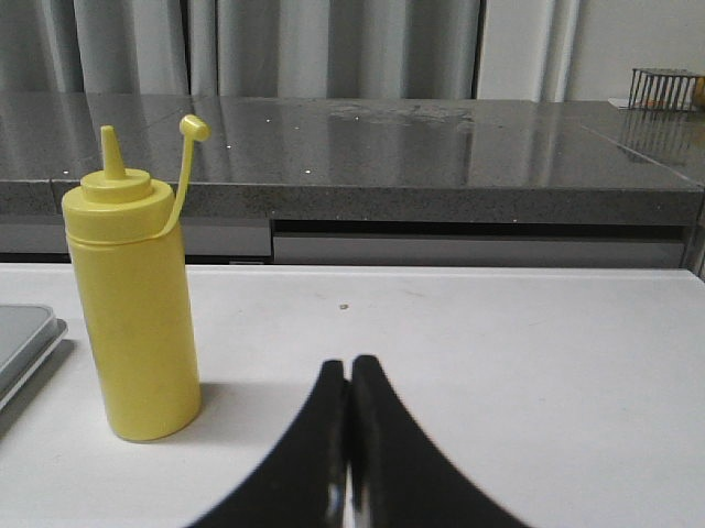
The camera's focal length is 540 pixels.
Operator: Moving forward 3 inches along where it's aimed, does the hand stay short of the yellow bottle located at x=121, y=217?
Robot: yes
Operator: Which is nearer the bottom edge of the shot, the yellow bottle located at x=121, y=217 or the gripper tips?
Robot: the gripper tips
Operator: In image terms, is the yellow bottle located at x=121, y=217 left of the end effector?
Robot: yes
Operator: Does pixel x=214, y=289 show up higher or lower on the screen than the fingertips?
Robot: higher
